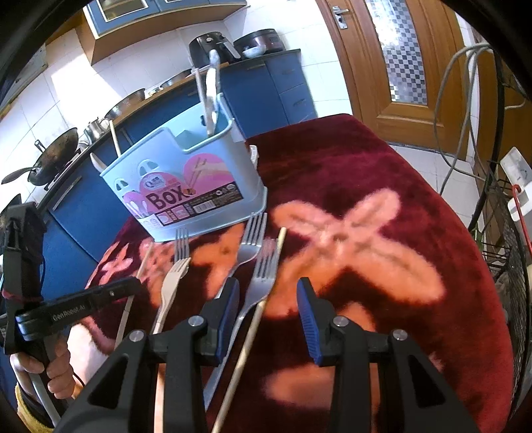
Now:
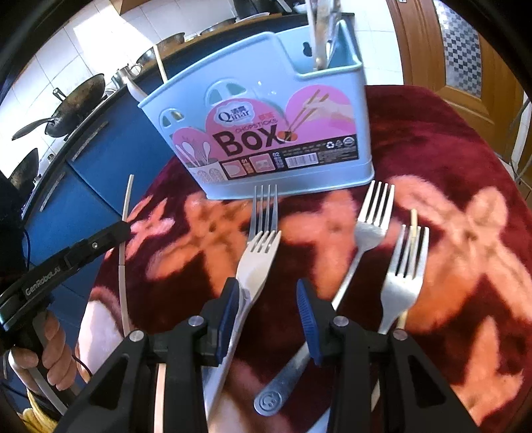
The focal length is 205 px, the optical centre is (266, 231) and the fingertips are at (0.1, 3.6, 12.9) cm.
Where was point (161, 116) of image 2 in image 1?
[115, 183]
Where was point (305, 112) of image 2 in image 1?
[195, 174]
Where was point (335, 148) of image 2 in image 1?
[223, 193]
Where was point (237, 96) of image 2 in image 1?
[153, 170]
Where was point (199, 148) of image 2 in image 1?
[140, 205]
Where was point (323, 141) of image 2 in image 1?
[212, 191]
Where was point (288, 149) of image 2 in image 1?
[192, 200]
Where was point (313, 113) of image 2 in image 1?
[200, 174]
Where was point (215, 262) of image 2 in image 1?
[154, 284]
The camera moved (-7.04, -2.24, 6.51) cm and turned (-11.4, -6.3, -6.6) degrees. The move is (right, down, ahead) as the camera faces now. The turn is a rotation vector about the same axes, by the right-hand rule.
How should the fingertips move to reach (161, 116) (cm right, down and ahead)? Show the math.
Match in image 1: (115, 183)
Lens distortion: too large to triangulate
Estimated depth ≈ 14.4 cm
Right of the camera ≈ -9.4 cm
Down from the camera ≈ -10.3 cm
Offset = (right, down, depth) - fingertips = (-9.4, -10.3, 14.4) - (0.1, 3.6, 12.9) = (-9.5, -13.9, 1.5) cm
Between the fingers? no
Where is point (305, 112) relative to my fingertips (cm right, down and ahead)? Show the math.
Match in image 1: (195, 174)
Lens distortion: too large to triangulate
Estimated depth ≈ 12.3 cm
Right of the camera ≈ 2.7 cm
Down from the camera ≈ -8.3 cm
Offset = (right, down, depth) - fingertips = (2.7, -8.3, 12.3) - (0.1, 3.6, 12.9) = (2.6, -11.9, -0.6) cm
Between the fingers? no
